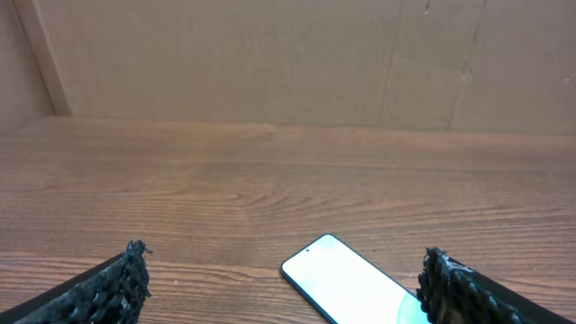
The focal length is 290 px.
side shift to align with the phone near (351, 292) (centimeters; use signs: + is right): 5.9
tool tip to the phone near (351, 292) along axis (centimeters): 12.1
